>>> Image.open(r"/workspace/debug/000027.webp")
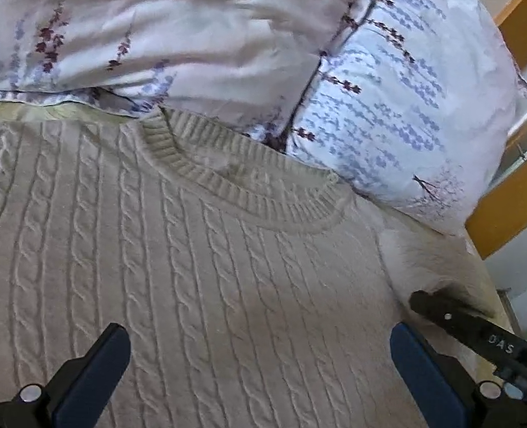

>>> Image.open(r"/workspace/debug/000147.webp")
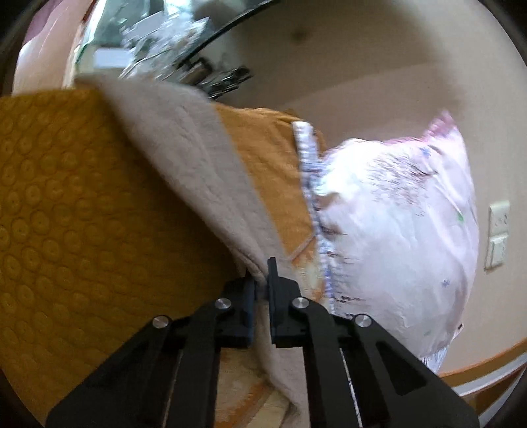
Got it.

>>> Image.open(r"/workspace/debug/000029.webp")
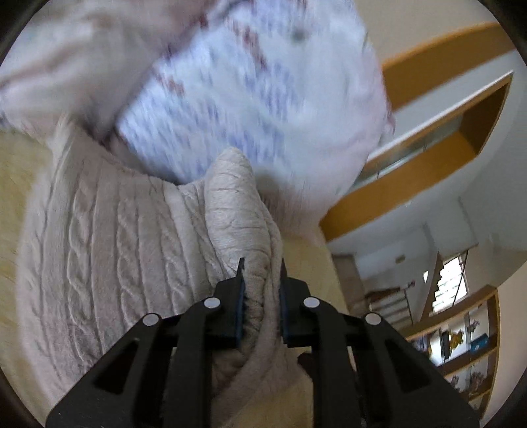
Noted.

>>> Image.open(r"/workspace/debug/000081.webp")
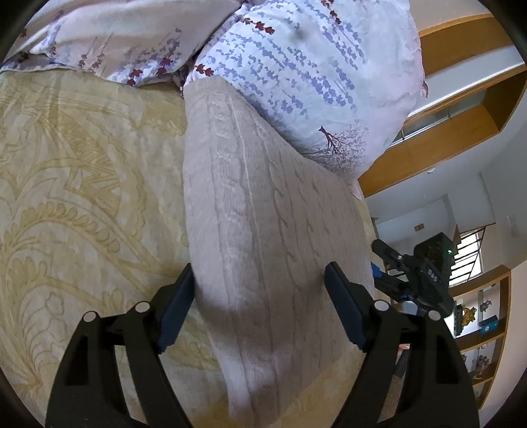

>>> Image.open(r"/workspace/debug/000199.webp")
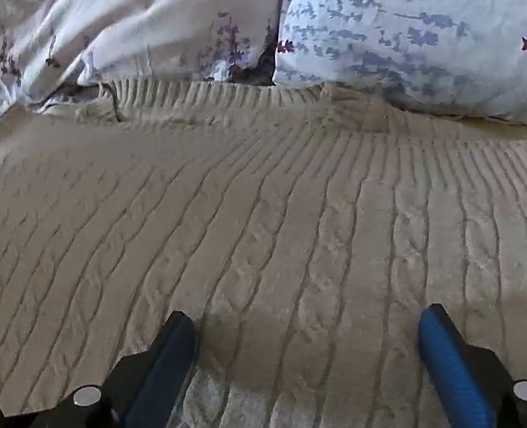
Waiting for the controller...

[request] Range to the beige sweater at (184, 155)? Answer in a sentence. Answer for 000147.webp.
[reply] The photo places the beige sweater at (184, 155) at a depth of 99 millimeters.
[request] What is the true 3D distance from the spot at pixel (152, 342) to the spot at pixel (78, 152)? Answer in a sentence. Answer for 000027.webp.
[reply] The real-world distance between the spot at pixel (152, 342) and the spot at pixel (78, 152) is approximately 133 millimeters.
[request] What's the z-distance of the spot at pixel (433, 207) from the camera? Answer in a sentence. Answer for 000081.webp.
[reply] The spot at pixel (433, 207) appears at a camera distance of 3276 millimeters.
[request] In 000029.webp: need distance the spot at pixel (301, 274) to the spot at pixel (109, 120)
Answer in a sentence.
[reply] Going straight from the spot at pixel (301, 274) to the spot at pixel (109, 120) covers 381 millimeters.
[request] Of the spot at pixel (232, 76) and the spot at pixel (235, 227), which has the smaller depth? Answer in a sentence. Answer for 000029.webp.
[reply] Between the spot at pixel (232, 76) and the spot at pixel (235, 227), the one that comes first in depth is the spot at pixel (235, 227).
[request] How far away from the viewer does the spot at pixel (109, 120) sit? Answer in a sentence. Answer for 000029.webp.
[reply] The z-distance from the camera to the spot at pixel (109, 120) is 133 millimeters.
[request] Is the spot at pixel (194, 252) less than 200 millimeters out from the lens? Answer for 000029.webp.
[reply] Yes
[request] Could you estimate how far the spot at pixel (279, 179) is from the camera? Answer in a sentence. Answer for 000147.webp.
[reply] Seen from the camera, the spot at pixel (279, 179) lies at a depth of 234 millimeters.
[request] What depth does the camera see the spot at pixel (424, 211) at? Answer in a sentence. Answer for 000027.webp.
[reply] Along the camera's viewing axis, the spot at pixel (424, 211) is 394 millimeters out.
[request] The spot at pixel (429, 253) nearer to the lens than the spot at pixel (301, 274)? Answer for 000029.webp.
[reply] No
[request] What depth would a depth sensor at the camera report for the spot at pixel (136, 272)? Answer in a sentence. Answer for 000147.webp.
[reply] Measured from the camera, the spot at pixel (136, 272) is 86 millimeters away.
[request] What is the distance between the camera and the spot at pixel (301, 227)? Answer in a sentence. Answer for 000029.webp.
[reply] The camera is separated from the spot at pixel (301, 227) by 354 millimeters.
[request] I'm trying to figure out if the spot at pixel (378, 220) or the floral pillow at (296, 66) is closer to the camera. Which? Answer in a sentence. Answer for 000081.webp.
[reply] Between the spot at pixel (378, 220) and the floral pillow at (296, 66), the one closer to the camera is the floral pillow at (296, 66).
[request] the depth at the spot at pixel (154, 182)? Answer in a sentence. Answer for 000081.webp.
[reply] Looking through the camera, the spot at pixel (154, 182) is about 118 millimeters away.
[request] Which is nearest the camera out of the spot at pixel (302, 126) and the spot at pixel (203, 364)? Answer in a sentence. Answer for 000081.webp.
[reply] When the spot at pixel (302, 126) and the spot at pixel (203, 364) are compared by distance to the camera, the closer is the spot at pixel (203, 364).
